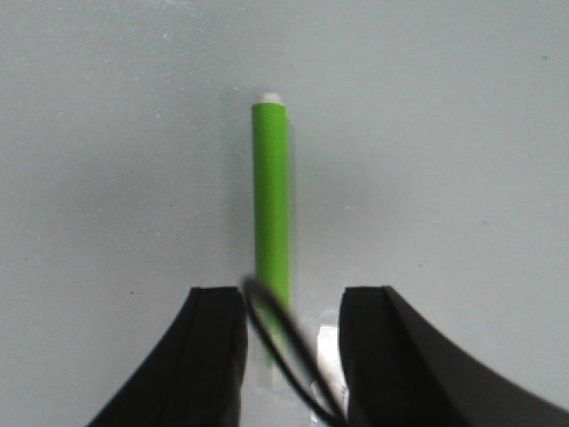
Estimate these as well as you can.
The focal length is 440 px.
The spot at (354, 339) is 12 cm above the table.
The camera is 21 cm above the table.
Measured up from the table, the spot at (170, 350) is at 12 cm.
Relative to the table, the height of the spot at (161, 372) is 13 cm.
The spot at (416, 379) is 13 cm above the table.
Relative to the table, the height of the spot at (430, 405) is 14 cm.
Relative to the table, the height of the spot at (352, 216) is 0 cm.
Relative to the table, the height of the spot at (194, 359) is 13 cm.
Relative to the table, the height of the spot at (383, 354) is 12 cm.
